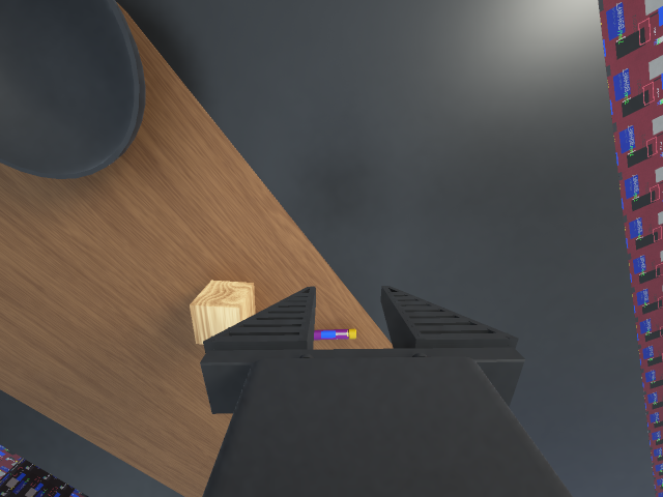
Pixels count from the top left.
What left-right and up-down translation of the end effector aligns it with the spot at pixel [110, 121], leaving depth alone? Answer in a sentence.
Shift it 0.176 metres to the left and 0.093 metres up.

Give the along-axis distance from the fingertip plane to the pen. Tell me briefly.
Estimated 0.099 metres.

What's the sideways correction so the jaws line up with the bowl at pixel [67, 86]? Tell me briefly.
About 0.200 metres to the left.

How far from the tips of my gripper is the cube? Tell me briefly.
About 0.131 metres from the cube.

